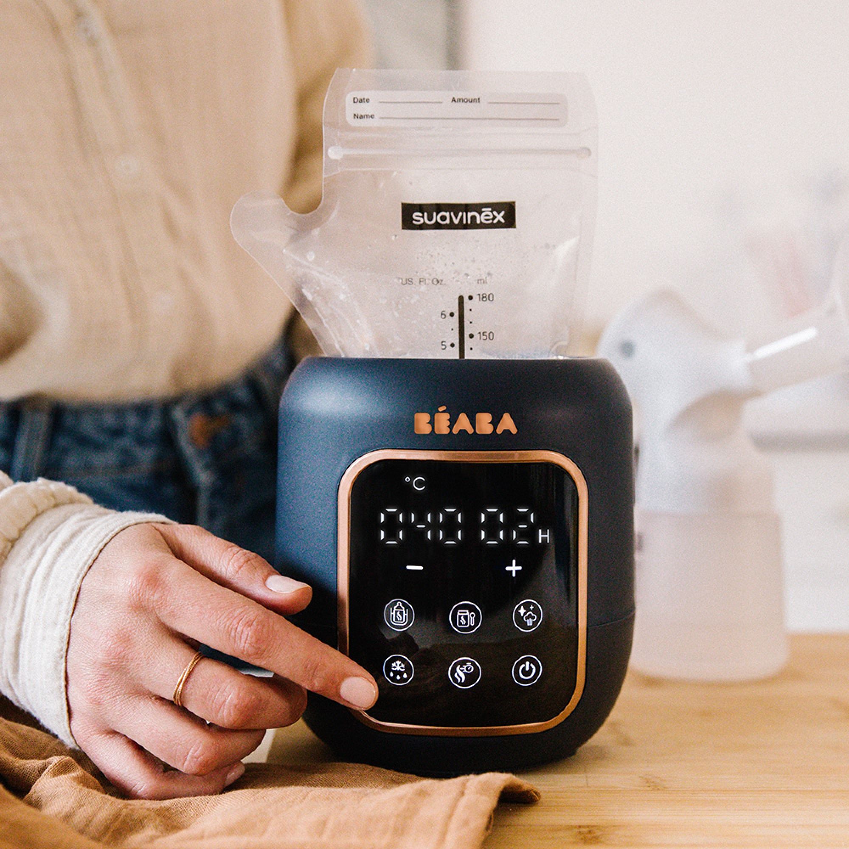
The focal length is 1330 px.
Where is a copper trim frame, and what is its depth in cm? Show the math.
Location: (344, 575)
Edges: (439, 451), (487, 736)
Size in pixels = √((487 − 439)² + (736 − 451)²) = 289 px
Physical size ≈ 10.3 cm
Depth = focal length × physical size / size in pixels = 1330 × 10.3 / 289 = 47.4 cm
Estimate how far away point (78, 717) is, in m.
0.47
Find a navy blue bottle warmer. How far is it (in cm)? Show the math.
Location: (463, 551)
Edges: (426, 361), (501, 768)
Size in pixels = √((501 − 426)² + (768 − 361)²) = 414 px
Physical size ≈ 14.7 cm
Depth = focal length × physical size / size in pixels = 1330 × 14.7 / 414 = 47.2 cm
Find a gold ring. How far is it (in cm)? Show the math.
Location: (185, 678)
Edges: (174, 703), (198, 651)
Size in pixels = √((198 − 174)² + (703 − 651)²) = 57 px
Physical size ≈ 1.9 cm
Depth = focal length × physical size / size in pixels = 1330 × 1.9 / 57 = 44.3 cm
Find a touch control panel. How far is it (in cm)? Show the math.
Location: (463, 588)
Edges: (445, 453), (484, 731)
Size in pixels = √((484 − 445)² + (731 − 453)²) = 281 px
Physical size ≈ 9.9 cm
Depth = focal length × physical size / size in pixels = 1330 × 9.9 / 281 = 46.9 cm
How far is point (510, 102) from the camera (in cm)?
49.5
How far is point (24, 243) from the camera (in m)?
0.61
